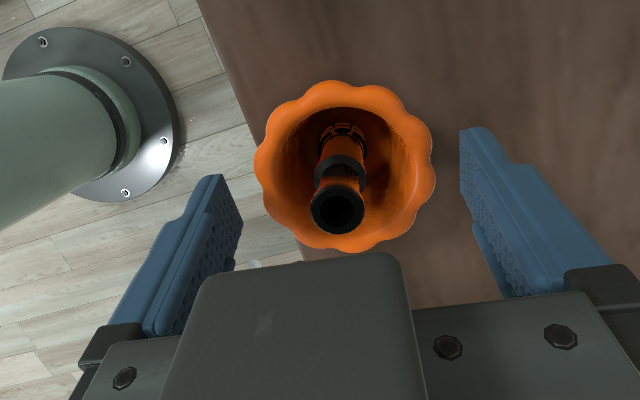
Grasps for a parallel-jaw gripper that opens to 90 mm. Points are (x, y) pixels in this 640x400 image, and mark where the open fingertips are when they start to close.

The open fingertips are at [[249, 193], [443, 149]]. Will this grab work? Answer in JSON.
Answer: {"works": true}

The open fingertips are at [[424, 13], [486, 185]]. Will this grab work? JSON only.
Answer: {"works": false, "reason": "misses"}

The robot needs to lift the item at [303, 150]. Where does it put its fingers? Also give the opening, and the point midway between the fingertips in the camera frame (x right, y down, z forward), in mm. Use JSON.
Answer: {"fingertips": [[299, 80], [383, 252]], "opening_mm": 90, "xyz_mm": [11, -12, 172]}

